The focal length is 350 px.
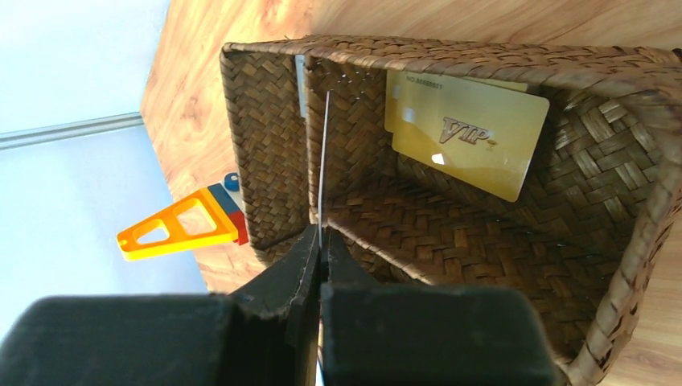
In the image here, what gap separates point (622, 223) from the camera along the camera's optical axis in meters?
0.156

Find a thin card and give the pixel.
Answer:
(320, 196)

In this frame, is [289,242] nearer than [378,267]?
No

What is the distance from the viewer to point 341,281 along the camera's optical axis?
0.085m

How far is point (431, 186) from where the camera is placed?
23.4 centimetres

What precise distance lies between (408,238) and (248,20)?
0.294 meters

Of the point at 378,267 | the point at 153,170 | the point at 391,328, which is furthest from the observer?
the point at 153,170

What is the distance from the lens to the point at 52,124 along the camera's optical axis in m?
0.819

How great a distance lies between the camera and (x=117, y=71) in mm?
669

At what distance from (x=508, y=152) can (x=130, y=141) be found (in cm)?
101.3

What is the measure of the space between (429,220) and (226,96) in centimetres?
17.6

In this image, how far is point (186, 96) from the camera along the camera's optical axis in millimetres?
574

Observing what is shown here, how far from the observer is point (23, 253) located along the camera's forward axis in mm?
787

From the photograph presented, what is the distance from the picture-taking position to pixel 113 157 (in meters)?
0.911

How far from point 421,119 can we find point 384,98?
0.032 meters

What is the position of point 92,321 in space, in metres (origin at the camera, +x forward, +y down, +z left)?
(0.032, 0.012, 0.023)

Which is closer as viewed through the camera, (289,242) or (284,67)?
(284,67)

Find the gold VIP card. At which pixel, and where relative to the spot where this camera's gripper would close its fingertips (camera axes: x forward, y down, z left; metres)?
(466, 133), offset (0.035, -0.049, -0.075)

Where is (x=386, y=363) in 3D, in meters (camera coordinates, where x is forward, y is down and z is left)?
(0.030, 0.015, -0.004)
